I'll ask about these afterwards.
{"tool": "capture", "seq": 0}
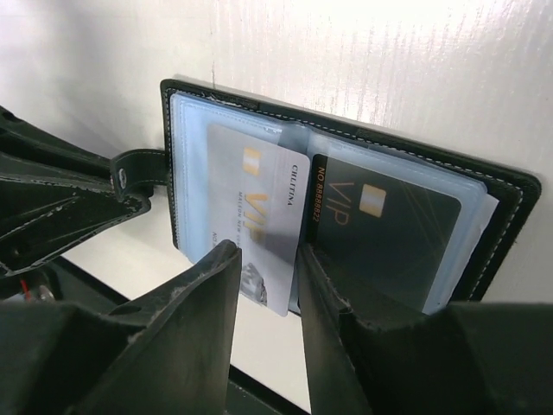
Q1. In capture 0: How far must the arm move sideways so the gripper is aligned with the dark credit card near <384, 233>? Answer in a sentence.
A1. The sideways correction needed to align the end effector with the dark credit card near <384, 233> is 4.3cm right.

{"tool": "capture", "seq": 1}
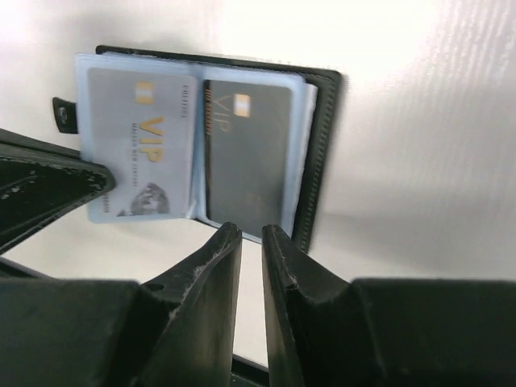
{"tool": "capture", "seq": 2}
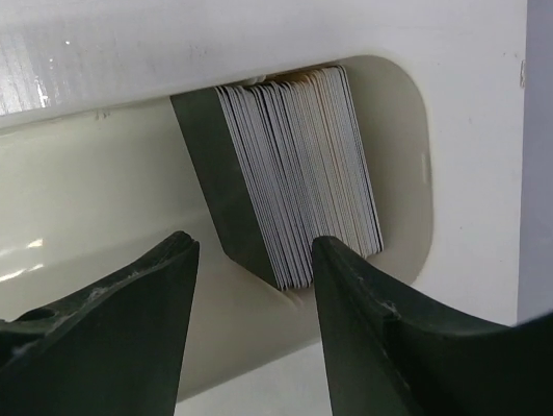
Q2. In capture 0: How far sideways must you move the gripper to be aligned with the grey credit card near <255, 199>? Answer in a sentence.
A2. The lateral move that lines the hand up with the grey credit card near <255, 199> is 0.6cm left.

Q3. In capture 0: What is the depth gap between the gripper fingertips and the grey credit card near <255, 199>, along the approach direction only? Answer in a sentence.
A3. The approach depth from the fingertips to the grey credit card near <255, 199> is about 1.9cm.

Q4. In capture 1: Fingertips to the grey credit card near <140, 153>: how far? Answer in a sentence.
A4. The distance from the fingertips to the grey credit card near <140, 153> is 8.0cm.

